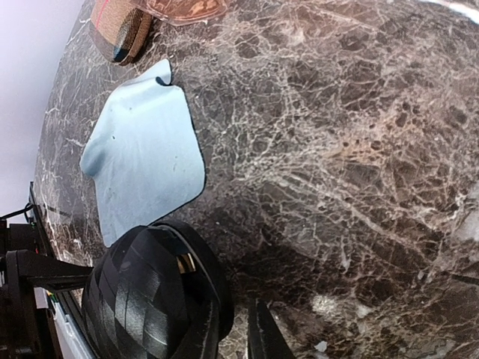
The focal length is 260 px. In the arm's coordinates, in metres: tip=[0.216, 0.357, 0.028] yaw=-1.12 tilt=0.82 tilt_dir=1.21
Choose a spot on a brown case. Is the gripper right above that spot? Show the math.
Brown case: at (120, 25)
Going straight down, the gripper lands at: (233, 310)
Offset right in the image ≈ -0.098 m
Offset up in the image ≈ 0.179 m
Image right, in the arm's axes = (cos(yaw), sin(yaw)) = (cos(-1.12), sin(-1.12)) = (0.436, -0.900)
Image up, in the arm's axes = (-sin(yaw), cos(yaw)) = (0.900, 0.436)
Move = offset right × image right + offset up × image up = -0.098 × (0.436, -0.900) + 0.179 × (0.900, 0.436) = (0.118, 0.166) m
Target = tip + move = (0.216, 0.357) + (0.118, 0.166) = (0.334, 0.523) m
Length of the move = √(0.118² + 0.166²) = 0.204 m
Lined up (within 0.02 m)? 0.204 ≥ 0.02, so no
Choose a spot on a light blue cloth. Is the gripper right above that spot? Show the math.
Light blue cloth: at (142, 157)
Going straight down, the gripper lands at: (233, 310)
Offset right in the image ≈ -0.093 m
Offset up in the image ≈ 0.076 m
Image right, in the arm's axes = (cos(yaw), sin(yaw)) = (cos(-1.12), sin(-1.12)) = (0.436, -0.900)
Image up, in the arm's axes = (-sin(yaw), cos(yaw)) = (0.900, 0.436)
Move = offset right × image right + offset up × image up = -0.093 × (0.436, -0.900) + 0.076 × (0.900, 0.436) = (0.028, 0.117) m
Target = tip + move = (0.216, 0.357) + (0.028, 0.117) = (0.244, 0.474) m
Length of the move = √(0.028² + 0.117²) = 0.120 m
Lined up (within 0.02 m)? 0.120 ≥ 0.02, so no
